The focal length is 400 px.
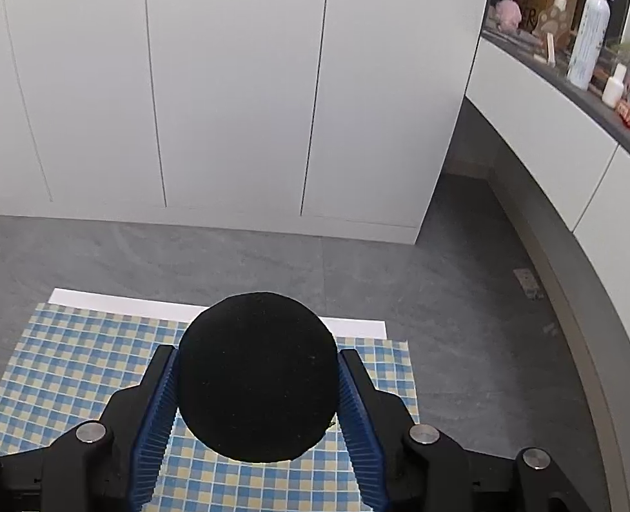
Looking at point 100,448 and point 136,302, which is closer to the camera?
point 100,448

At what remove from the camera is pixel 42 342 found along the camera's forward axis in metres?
0.480

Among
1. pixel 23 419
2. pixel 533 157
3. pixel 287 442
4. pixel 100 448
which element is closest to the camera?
pixel 100 448

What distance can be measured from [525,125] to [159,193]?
111.4 centimetres

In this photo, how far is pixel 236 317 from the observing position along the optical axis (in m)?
0.108

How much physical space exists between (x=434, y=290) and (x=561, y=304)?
0.541m

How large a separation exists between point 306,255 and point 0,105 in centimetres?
118.6

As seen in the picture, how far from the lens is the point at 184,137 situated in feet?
3.653

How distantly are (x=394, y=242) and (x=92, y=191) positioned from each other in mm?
1105

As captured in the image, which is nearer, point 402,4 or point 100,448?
point 100,448

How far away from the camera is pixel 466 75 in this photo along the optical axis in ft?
3.303

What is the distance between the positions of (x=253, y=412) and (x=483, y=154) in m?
2.027

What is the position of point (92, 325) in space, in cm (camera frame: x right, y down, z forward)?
(-32.9, 10.5, 52.1)

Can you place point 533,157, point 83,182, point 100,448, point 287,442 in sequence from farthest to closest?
point 83,182
point 533,157
point 287,442
point 100,448

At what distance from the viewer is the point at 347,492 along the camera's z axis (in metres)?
0.417

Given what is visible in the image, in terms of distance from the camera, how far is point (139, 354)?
50.3 cm

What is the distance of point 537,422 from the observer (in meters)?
0.987

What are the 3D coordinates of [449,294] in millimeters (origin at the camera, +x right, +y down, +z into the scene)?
(464, 129, 1312)

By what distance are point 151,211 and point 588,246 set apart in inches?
50.62

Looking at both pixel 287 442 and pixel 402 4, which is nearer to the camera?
pixel 287 442

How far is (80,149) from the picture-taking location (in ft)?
3.632

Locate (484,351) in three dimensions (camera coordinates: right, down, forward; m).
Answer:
(0.545, 0.295, 1.157)

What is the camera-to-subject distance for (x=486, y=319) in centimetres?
125.1
